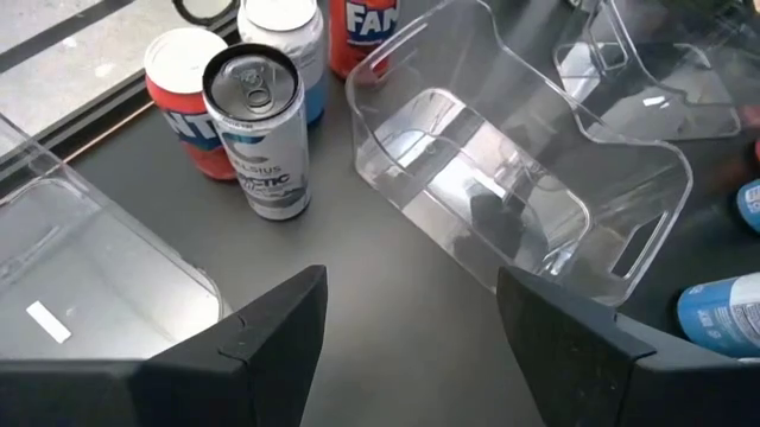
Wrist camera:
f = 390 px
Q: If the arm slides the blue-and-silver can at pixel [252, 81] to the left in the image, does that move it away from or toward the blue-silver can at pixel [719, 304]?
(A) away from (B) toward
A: A
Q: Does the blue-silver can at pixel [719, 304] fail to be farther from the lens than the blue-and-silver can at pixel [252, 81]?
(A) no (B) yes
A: A
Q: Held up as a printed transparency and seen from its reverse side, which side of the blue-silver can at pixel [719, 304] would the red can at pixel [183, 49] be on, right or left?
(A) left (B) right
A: B
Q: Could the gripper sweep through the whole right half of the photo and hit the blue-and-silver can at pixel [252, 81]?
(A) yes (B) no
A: B
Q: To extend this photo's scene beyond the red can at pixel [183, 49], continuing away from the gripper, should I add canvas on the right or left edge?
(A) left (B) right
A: A
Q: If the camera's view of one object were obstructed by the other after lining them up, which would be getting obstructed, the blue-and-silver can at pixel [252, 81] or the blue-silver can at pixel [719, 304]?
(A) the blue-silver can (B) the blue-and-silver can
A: A
